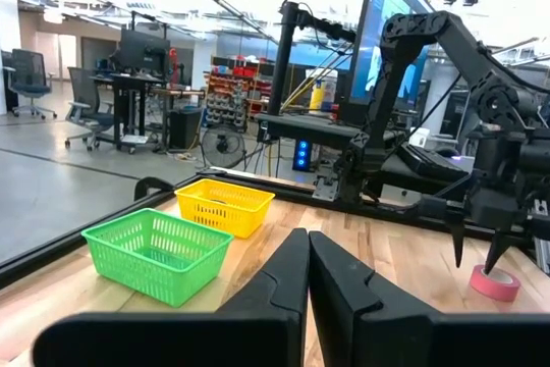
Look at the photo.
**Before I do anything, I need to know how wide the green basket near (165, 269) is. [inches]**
7.4

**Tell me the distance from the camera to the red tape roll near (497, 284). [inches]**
21.3

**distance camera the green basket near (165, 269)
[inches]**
15.3

